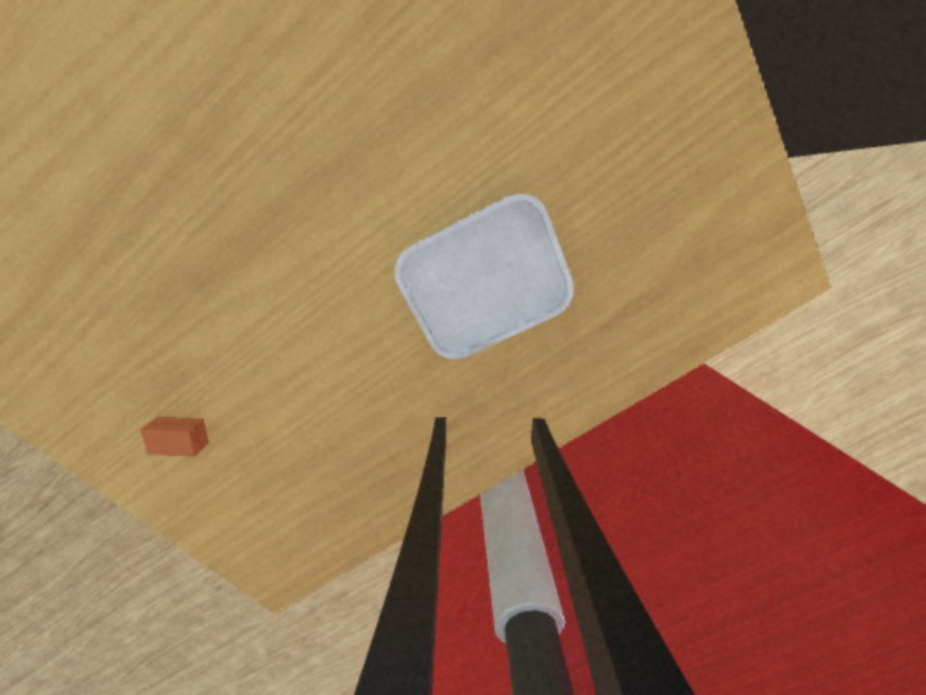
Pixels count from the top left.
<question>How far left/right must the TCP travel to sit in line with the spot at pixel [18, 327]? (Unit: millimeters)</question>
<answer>left by 403 millimeters</answer>
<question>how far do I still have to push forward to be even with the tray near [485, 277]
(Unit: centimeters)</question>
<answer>around 17.6 centimeters</answer>
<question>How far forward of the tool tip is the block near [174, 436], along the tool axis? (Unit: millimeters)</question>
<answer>around 141 millimeters</answer>
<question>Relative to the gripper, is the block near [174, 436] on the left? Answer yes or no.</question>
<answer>yes</answer>
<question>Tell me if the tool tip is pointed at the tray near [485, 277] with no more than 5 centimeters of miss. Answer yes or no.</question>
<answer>yes</answer>
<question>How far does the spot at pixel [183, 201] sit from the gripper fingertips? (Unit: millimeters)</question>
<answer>around 305 millimeters</answer>
